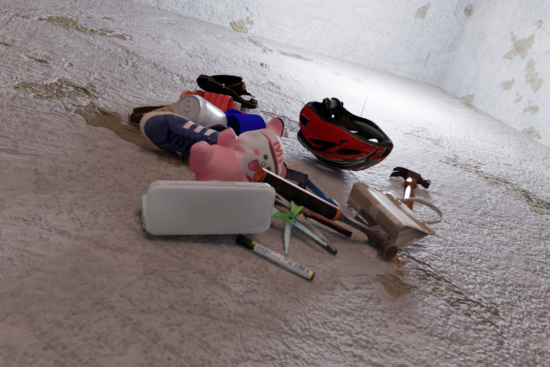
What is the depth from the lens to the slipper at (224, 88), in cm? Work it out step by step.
Edge pixels: (198, 76), (257, 103)
True size across the line of sight ≈ 19.5 cm
Apparent size = √((257 - 198)² + (103 - 76)²) = 65 px
Focal length ≈ 470 px
Depth = focal length · true size / apparent size = 470 · 19.5 / 65 = 141.0 cm
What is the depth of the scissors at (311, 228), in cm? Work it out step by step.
Edge pixels: (276, 195), (351, 233)
True size across the line of sight ≈ 16.6 cm
Apparent size = √((351 - 276)² + (233 - 195)²) = 84 px
Depth = focal length · true size / apparent size = 470 · 16.6 / 84 = 92.9 cm
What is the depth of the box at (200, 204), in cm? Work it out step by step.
Edge pixels: (140, 204), (274, 204)
True size across the line of sight ≈ 22.6 cm
Apparent size = 274 - 140 = 134 px
Depth = focal length · true size / apparent size = 470 · 22.6 / 134 = 79.3 cm
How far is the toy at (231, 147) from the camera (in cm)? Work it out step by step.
Edge pixels: (188, 161), (283, 148)
True size across the line of sight ≈ 18.9 cm
Apparent size = √((283 - 188)² + (161 - 148)²) = 96 px
Depth = focal length · true size / apparent size = 470 · 18.9 / 96 = 92.5 cm
